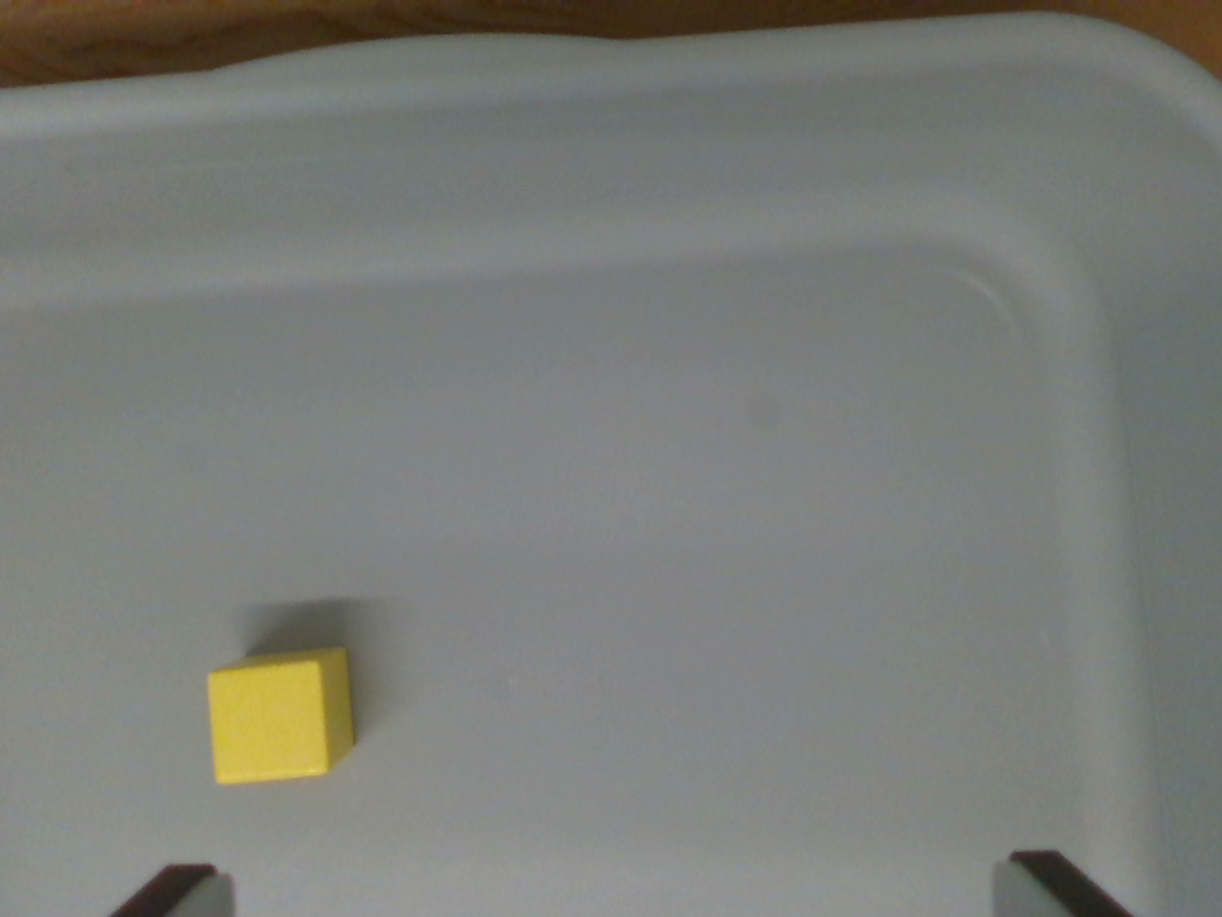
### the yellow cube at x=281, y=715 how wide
about 5.6 cm

